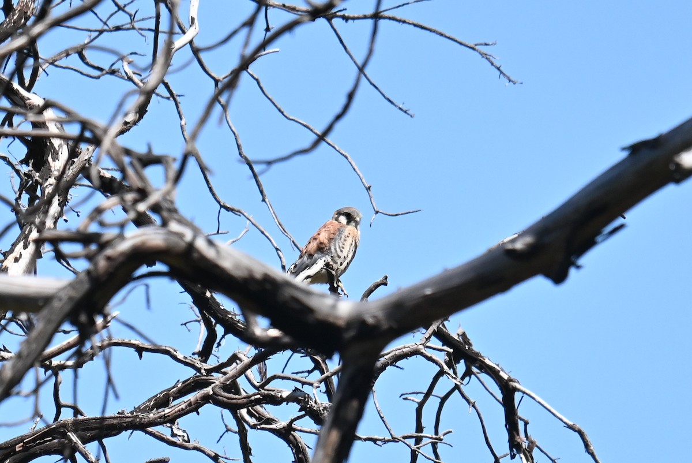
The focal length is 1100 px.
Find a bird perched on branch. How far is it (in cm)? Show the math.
Position in the image: (329, 250)
Endpoints: (307, 283), (357, 210)
Span in pixels = √((357 − 307)² + (283 − 210)²) = 88 px
True span ≈ 20.0 cm
Distance = focal length × true span / span in pixels = 1100 × 20.0 / 88 = 250.0 cm
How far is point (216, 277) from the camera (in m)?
1.160
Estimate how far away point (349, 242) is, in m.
2.526
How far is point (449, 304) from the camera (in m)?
1.151
